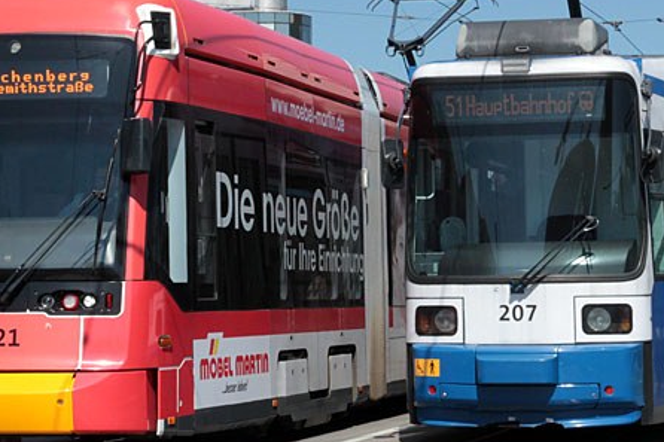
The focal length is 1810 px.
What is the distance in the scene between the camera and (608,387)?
1445 centimetres

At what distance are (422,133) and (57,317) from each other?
12.2 feet

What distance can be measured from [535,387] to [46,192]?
4248 millimetres

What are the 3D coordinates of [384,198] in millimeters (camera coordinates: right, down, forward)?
(562, -237, 19256)

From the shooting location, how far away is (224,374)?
1441 centimetres

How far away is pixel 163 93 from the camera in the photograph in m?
13.4

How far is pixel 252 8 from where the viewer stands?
6772cm

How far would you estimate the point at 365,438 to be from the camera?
17.0 meters

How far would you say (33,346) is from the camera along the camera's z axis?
43.0 feet

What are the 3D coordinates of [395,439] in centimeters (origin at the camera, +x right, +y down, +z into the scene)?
(58, 202, 1677)

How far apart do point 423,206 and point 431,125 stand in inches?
26.8

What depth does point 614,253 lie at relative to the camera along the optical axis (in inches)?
574

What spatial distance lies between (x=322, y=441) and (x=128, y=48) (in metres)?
5.01

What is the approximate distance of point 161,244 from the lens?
44.0ft

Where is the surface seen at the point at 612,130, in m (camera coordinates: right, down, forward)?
(2.29, -0.74, 14.73)

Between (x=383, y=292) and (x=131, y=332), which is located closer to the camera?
(x=131, y=332)

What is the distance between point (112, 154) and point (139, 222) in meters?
0.53

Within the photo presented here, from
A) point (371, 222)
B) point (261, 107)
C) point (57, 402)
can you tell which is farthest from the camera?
point (371, 222)

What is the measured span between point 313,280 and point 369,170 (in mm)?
2426

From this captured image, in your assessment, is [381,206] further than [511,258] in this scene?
Yes

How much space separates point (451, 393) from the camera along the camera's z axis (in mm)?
14891

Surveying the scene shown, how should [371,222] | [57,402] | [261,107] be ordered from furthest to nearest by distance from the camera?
[371,222], [261,107], [57,402]
